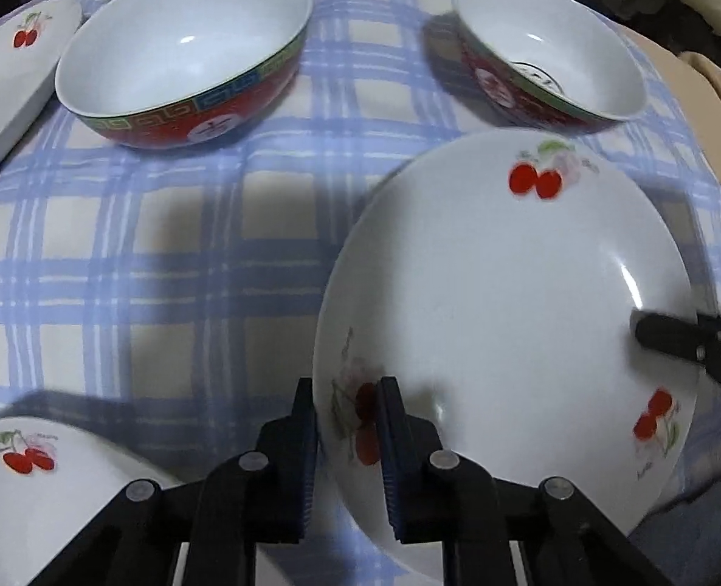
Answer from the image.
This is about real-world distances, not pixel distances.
direct distance the point at (175, 448)–the point at (481, 316) ... 127 millimeters.
the point at (554, 272) distance to camera ... 151 millimeters.
the point at (481, 316) depth value ... 143 millimeters.
